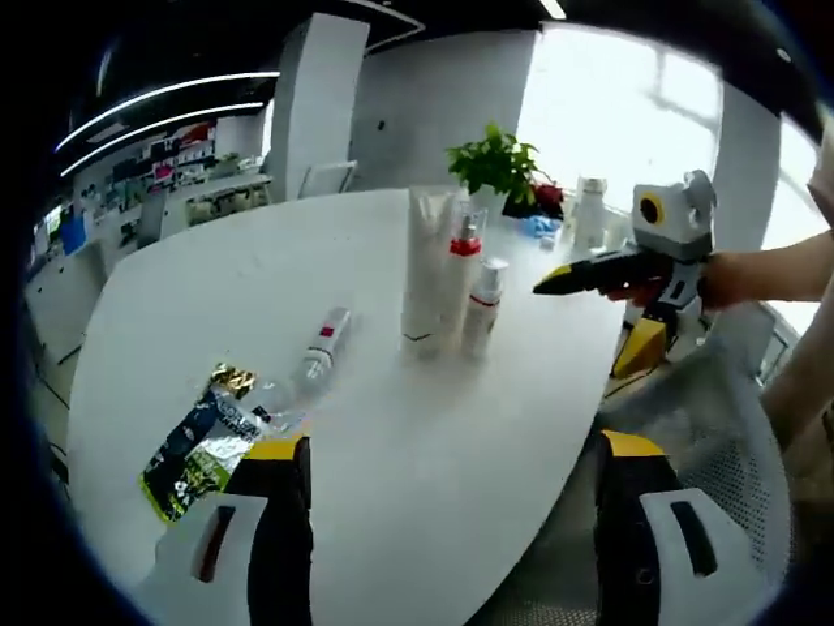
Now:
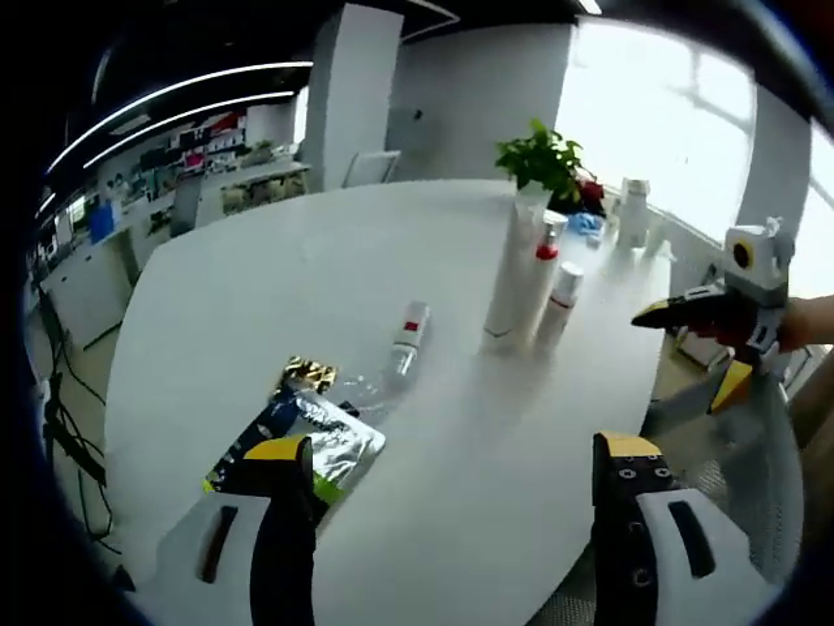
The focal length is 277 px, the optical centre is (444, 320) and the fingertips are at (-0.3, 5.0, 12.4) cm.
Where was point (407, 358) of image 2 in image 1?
[318, 364]
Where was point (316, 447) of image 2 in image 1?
[229, 450]
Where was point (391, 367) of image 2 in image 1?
[302, 372]
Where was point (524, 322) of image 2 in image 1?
[447, 324]
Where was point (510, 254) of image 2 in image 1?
[417, 250]
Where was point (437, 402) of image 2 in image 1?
[347, 408]
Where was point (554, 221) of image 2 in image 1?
[472, 213]
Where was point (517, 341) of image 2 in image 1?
[441, 344]
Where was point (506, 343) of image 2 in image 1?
[427, 347]
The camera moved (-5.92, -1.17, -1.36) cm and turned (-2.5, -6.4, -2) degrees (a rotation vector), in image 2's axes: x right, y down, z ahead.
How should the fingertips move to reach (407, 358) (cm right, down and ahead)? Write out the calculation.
In image 1: (318, 364)
Lens distortion: too large to triangulate
Depth by eye ≈ 27.7 cm
Right of the camera = (x − centre x) × depth ÷ focal length = (407 − 444) × 27.7 ÷ 277 = -3.7 cm
Down from the camera = (y − centre y) × depth ÷ focal length = (358 − 320) × 27.7 ÷ 277 = 3.8 cm
Offset = (right, down, depth) − fingertips = (-3.7, 3.8, 27.7) − (-0.3, 5.0, 12.4) = (-3.4, -1.2, 15.3) cm
Between the fingers? no
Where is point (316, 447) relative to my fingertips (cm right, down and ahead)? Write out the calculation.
In image 1: (229, 450)
Lens distortion: too large to triangulate
Depth by eye ≈ 20.4 cm
Right of the camera ≈ -11.2 cm
Down from the camera ≈ 11.1 cm
Offset = (right, down, depth) − fingertips = (-11.2, 11.1, 20.4) − (-0.3, 5.0, 12.4) = (-10.9, 6.1, 8.0) cm
Between the fingers? no
